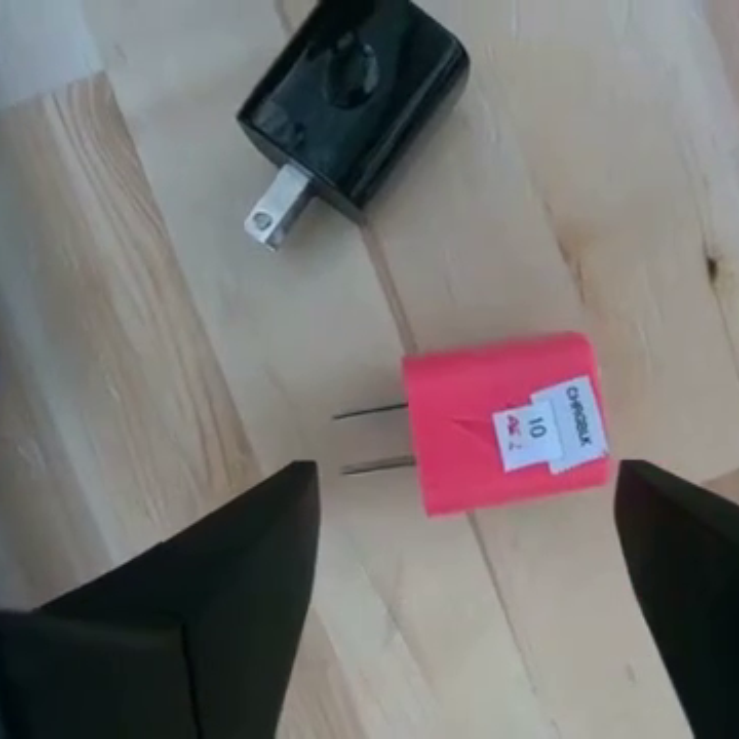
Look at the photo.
[request] Suppose a toss meant for the pink charger hit the black plug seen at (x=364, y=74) instead. Did it go wide to the right or left of the target, as seen by the camera?
[reply] Left
[request] If the wrist turned the camera toward the pink charger, would it be turning left or right?
[reply] Right
[request] If this photo were turned upside down, which would then appear lower in it: the black plug or the pink charger?
[reply] The black plug
